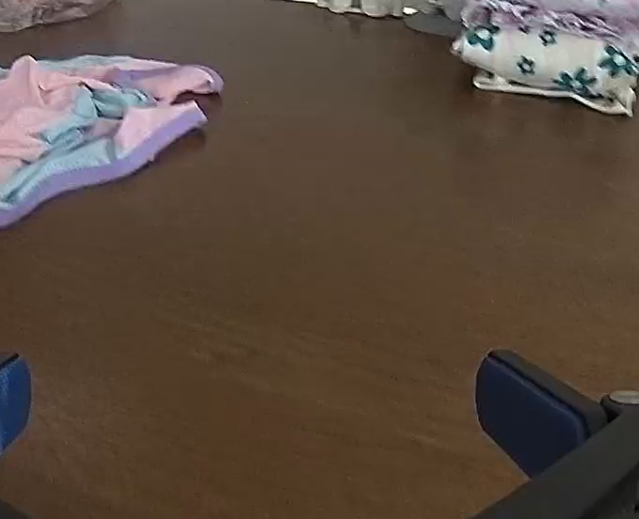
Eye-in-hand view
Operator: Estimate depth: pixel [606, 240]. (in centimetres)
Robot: Roughly 37.3 centimetres from the viewpoint.
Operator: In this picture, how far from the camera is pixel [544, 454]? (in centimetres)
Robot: The camera is 10.3 centimetres from pixel [544, 454].
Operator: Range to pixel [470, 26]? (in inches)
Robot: The depth is 21.3 inches.
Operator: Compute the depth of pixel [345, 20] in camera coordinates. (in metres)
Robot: Approximately 0.705 metres.
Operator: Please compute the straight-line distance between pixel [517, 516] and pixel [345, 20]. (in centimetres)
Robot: About 69.5 centimetres apart.
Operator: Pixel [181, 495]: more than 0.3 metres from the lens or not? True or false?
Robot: False
